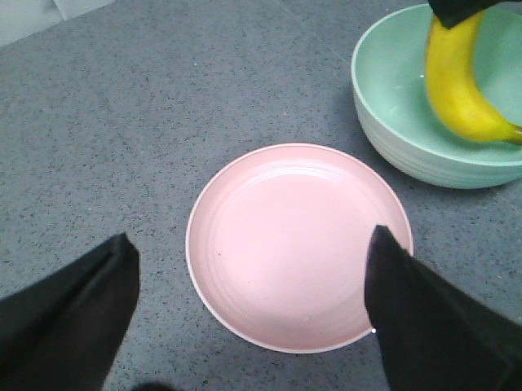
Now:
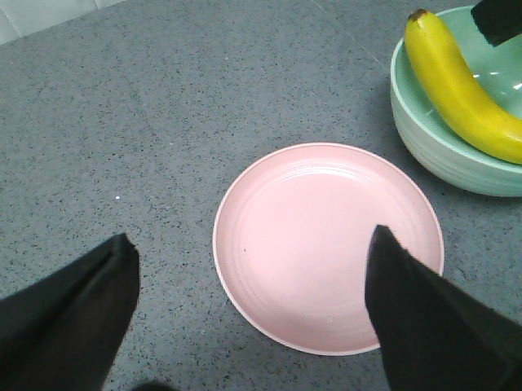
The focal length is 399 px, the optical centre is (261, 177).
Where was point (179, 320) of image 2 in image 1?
[156, 328]
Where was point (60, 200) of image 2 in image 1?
[31, 215]
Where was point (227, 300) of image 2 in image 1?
[203, 306]
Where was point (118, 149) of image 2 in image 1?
[89, 160]
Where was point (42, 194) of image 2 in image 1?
[12, 209]
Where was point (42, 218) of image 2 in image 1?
[13, 234]
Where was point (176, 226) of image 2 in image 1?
[150, 234]
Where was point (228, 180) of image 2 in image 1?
[201, 185]
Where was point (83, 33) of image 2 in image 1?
[50, 45]
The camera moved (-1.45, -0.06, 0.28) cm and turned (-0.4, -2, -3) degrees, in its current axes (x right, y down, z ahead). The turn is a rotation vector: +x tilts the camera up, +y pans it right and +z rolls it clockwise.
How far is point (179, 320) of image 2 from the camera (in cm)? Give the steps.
Match in image 1: (156, 328)
Lens distortion: small
Without the rotation = (156, 328) rotated by (0.4, 2, 3) degrees = (163, 318)
Shift in x = 163 - 179 = -16 px
Pixels from centre = 163 - 261 = -98 px
Depth = (focal length * move right - pixels from centre * move ahead) / shift = (399 * (-1.45) - (-98) * 0.28) / (-16) = (-578.55 - (-27.44)) / (-16) = -551.11 / (-16) = 34.4 cm
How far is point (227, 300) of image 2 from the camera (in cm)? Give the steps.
Match in image 1: (203, 306)
Lens distortion: small
Without the rotation = (203, 306) rotated by (0.4, 2, 3) degrees = (211, 300)
Shift in x = 211 - 227 = -16 px
Pixels from centre = 211 - 261 = -50 px
Depth = (focal length * move right - pixels from centre * move ahead) / shift = (399 * (-1.45) - (-50) * 0.28) / (-16) = (-578.55 - (-14)) / (-16) = -564.55 / (-16) = 35.3 cm
